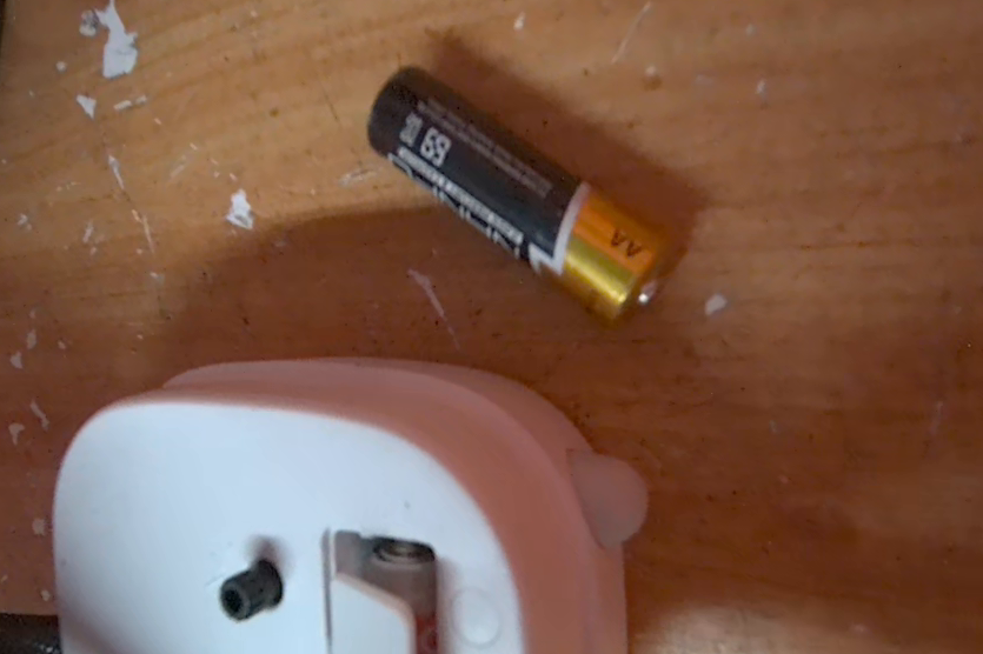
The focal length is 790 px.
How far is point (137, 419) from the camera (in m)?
0.119
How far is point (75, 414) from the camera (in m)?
0.185
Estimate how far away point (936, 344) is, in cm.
10.2
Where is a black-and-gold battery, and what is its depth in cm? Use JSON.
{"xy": [503, 186], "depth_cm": 11.2}
